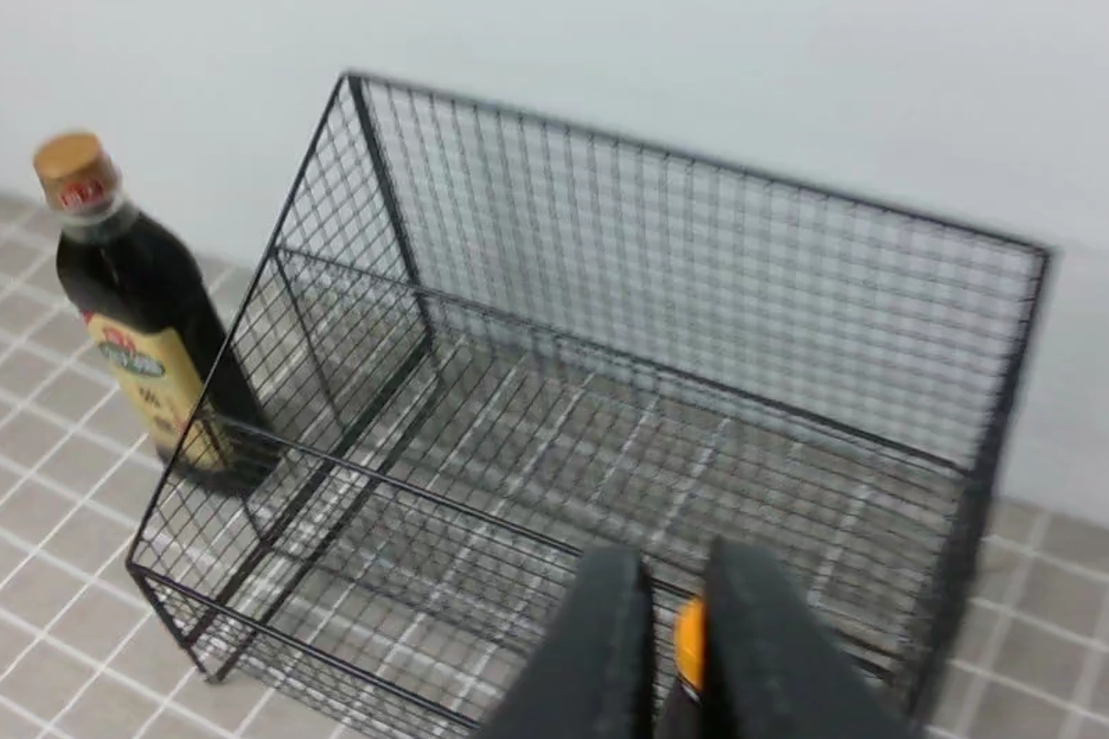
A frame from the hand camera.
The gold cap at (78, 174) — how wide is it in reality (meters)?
about 0.031 meters
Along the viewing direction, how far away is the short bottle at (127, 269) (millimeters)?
about 611 millimeters
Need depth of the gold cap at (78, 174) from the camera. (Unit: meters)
about 0.583 meters
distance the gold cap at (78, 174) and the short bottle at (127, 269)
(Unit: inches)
about 2.0 inches
